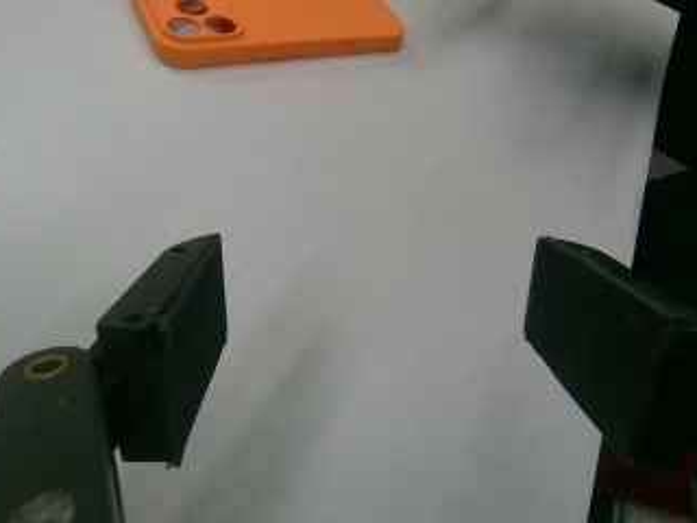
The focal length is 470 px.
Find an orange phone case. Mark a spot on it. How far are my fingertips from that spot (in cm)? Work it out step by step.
Where the fingertips would meet: at (370, 270), depth ≈ 11.2 cm
Orange phone case: at (205, 33), depth ≈ 24.2 cm
Forward = object depth - fingertip depth = 24.2 - 11.2 = 13.0 cm
Right of the fingertips ≈ -7.3 cm
Down from the fingertips ≈ -11.9 cm
Total distance = √(forward² + right² + down²) = √(13.0² + (-7.3)² + (-11.9)²) = 19.1 cm
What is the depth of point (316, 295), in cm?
18.4
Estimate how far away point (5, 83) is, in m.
0.210
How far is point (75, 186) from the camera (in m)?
0.187
